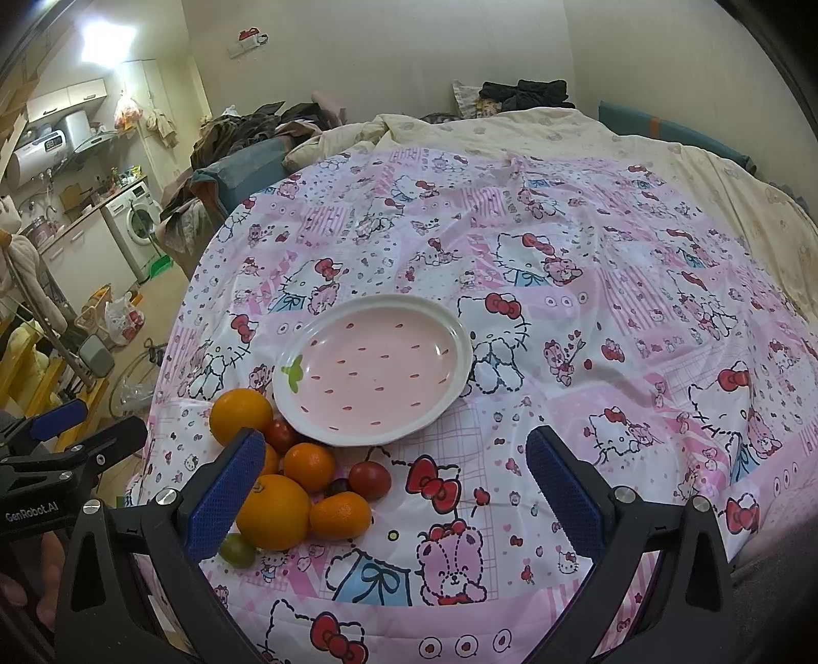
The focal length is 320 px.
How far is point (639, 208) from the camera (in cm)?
46.4
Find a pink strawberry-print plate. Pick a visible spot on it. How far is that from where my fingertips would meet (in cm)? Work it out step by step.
Where the fingertips would meet: at (399, 427), depth ≈ 12.9 cm
Pink strawberry-print plate: at (460, 373), depth ≈ 27.6 cm
Ahead = object depth - fingertip depth = 27.6 - 12.9 = 14.7 cm
Right of the fingertips ≈ 5.6 cm
Down from the fingertips ≈ -0.7 cm
Total distance = √(ahead² + right² + down²) = √(14.7² + 5.6² + (-0.7)²) = 15.7 cm
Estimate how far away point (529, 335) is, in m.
0.304
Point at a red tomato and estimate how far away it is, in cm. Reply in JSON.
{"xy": [369, 479], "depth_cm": 22.0}
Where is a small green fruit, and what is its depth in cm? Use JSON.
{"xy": [238, 550], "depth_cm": 17.5}
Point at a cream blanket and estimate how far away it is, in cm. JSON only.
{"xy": [588, 138], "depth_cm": 81.1}
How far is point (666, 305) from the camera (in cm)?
28.0
